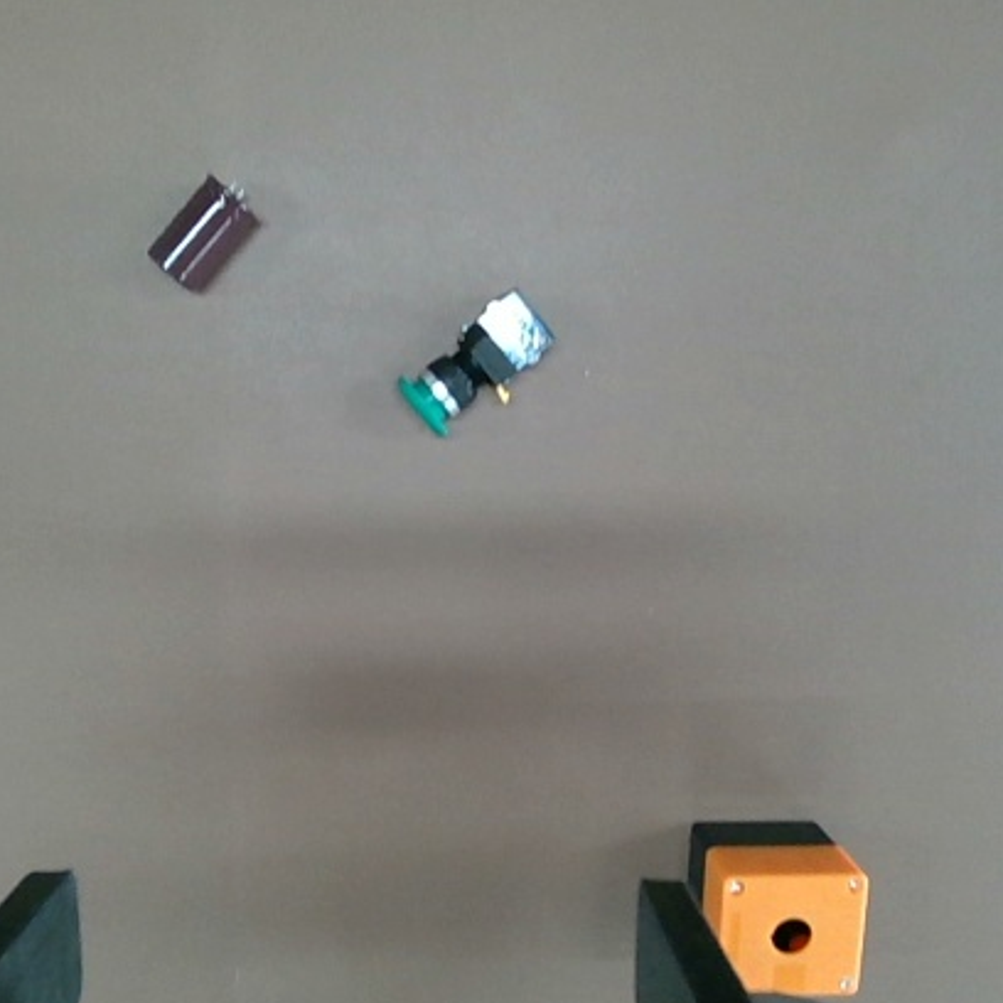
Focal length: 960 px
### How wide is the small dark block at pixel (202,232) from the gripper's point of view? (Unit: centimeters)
3.4 centimeters

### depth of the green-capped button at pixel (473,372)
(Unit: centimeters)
48.7 centimeters

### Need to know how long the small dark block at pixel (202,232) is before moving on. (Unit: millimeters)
56 millimeters

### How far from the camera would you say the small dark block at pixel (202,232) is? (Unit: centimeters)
47.2 centimeters

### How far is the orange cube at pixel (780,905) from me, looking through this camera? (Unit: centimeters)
50.4 centimeters

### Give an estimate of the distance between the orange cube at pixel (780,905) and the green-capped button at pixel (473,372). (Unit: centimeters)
32.6 centimeters

